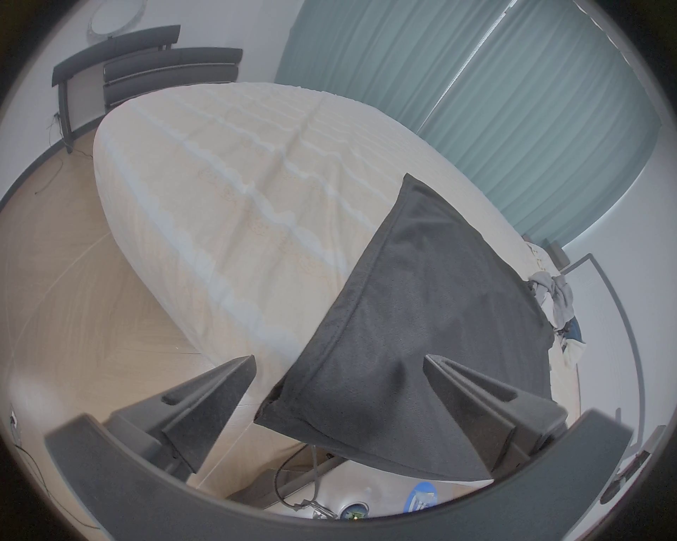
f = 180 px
<question>For point [428, 312] and point [358, 405], which is farther from the camera?</question>
<answer>The more distant is point [428, 312].</answer>
<question>Would you say point [504, 261] or point [312, 391] is farther from the camera?</question>
<answer>Point [504, 261] is deeper.</answer>
<question>Let me know whether point [441, 249] is farther from the camera than 10 centimeters. True or false?</question>
<answer>True</answer>
